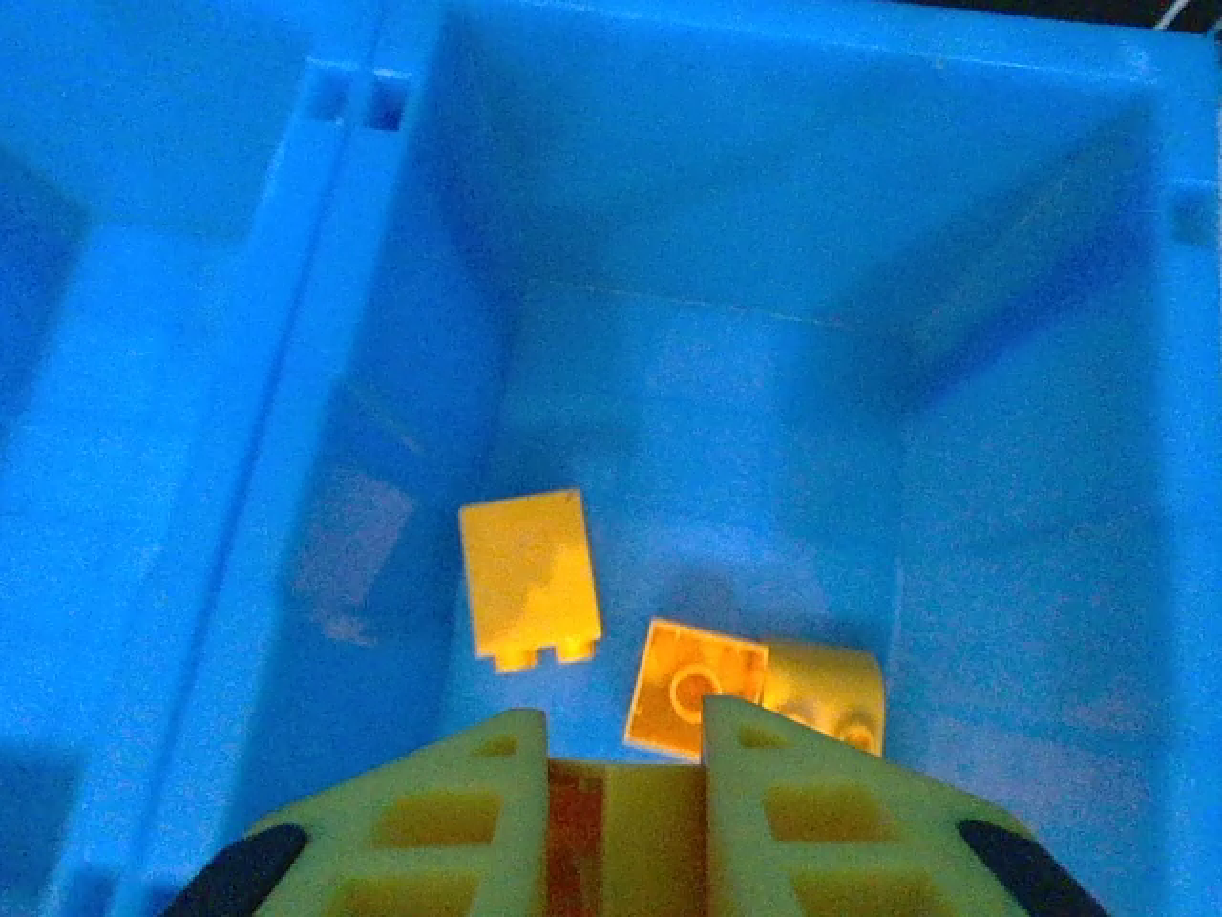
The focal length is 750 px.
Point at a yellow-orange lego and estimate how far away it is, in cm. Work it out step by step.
Location: (531, 597)
Opposite edges: (517, 499), (539, 648)
Apparent span = √((539 − 517)² + (648 − 499)²) = 151 px
Physical span ≈ 3.8 cm
Distance from the camera = focal length × physical span ÷ apparent span = 750 × 3.8 ÷ 151 = 18.9 cm
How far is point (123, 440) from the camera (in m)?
0.233
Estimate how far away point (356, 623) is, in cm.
14.5
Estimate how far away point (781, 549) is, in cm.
22.2
